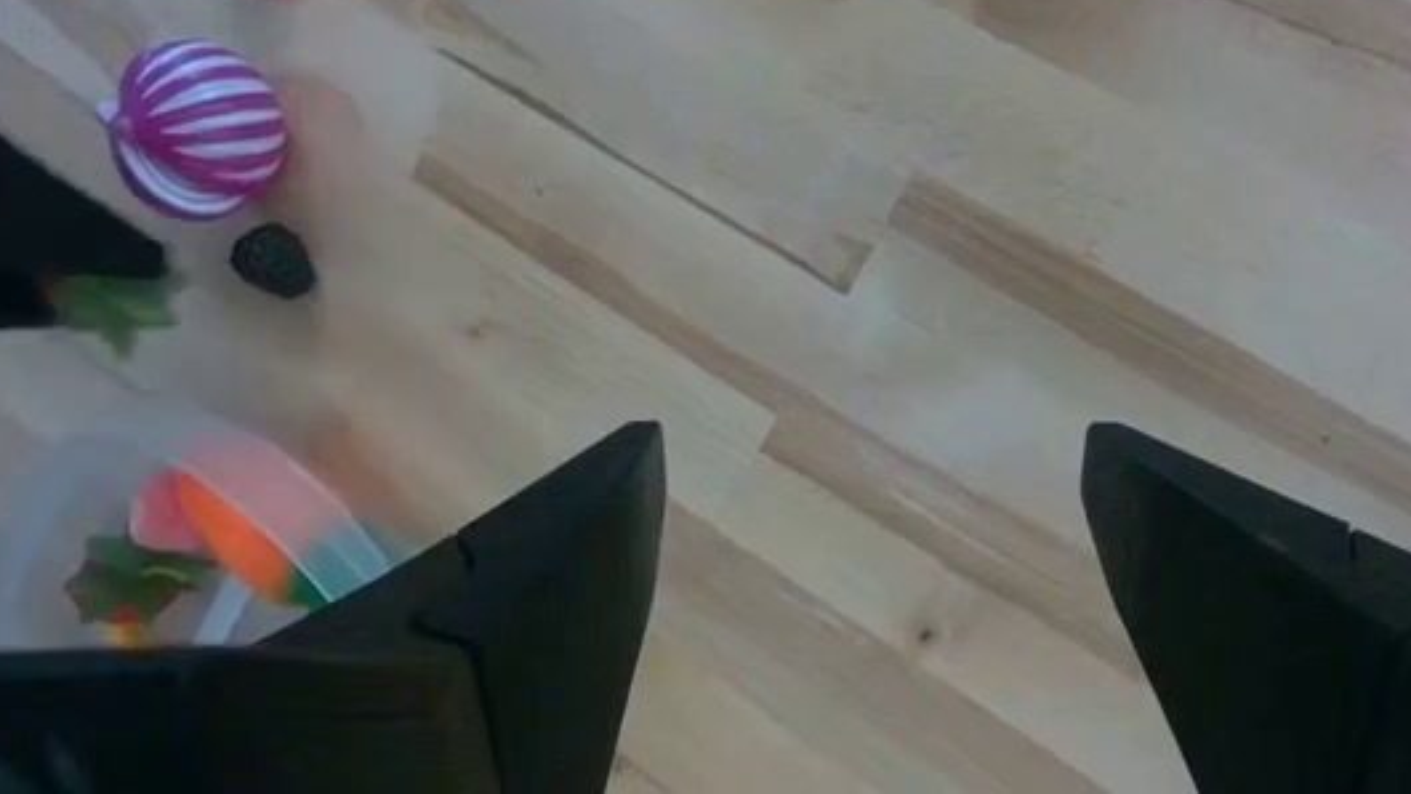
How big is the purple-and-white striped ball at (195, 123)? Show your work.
True span ≈ 5.7 cm
Opposite edges: (170, 43), (223, 214)
Apparent span = √((223 − 170)² + (214 − 43)²) = 179 px
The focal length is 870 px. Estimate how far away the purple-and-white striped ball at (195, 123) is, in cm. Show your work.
Depth = focal length × true span / apparent span = 870 × 5.7 / 179 = 27.7 cm
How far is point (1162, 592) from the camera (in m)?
0.089
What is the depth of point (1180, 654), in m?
0.086
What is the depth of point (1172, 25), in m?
0.241
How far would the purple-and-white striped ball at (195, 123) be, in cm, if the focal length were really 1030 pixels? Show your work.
Depth = focal length × true span / apparent span = 1030 × 5.7 / 179 = 32.8 cm
